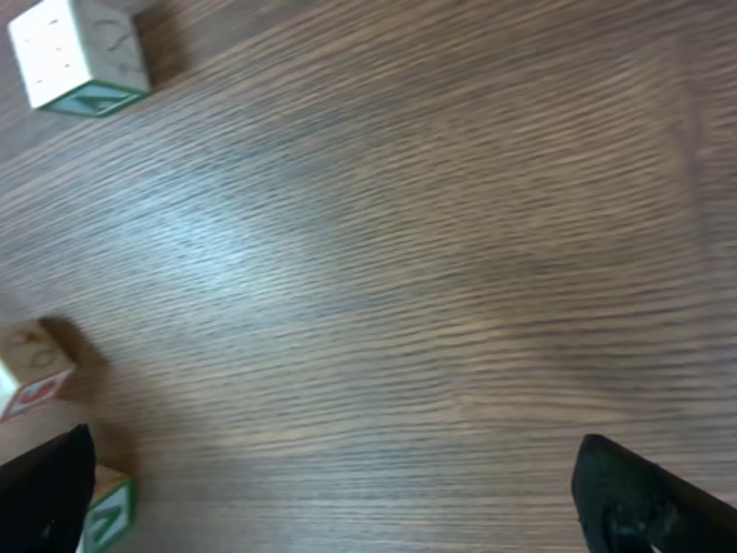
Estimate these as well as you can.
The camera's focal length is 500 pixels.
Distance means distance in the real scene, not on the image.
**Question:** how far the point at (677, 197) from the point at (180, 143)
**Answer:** 16.4 cm

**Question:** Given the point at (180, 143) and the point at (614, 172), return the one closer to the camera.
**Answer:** the point at (614, 172)

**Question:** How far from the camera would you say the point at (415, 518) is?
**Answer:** 18.2 cm

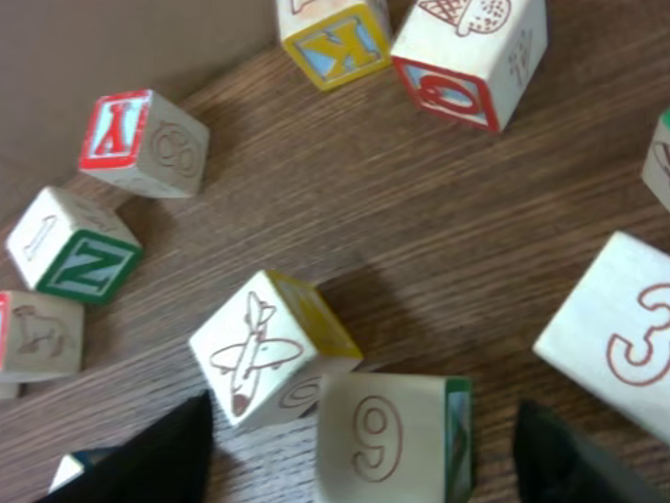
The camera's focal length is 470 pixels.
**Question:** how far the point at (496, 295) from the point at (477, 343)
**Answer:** 1.4 cm

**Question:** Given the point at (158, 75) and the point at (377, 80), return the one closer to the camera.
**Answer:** the point at (377, 80)

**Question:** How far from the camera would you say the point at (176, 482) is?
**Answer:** 7.9 cm

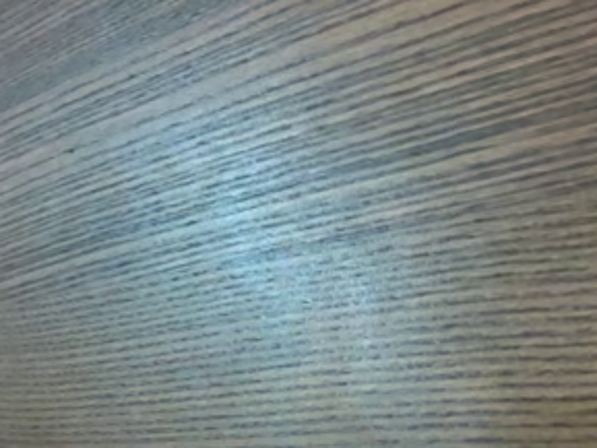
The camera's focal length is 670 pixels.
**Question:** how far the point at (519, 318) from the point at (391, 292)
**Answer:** 2.4 cm

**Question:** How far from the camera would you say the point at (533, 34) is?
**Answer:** 11.0 cm

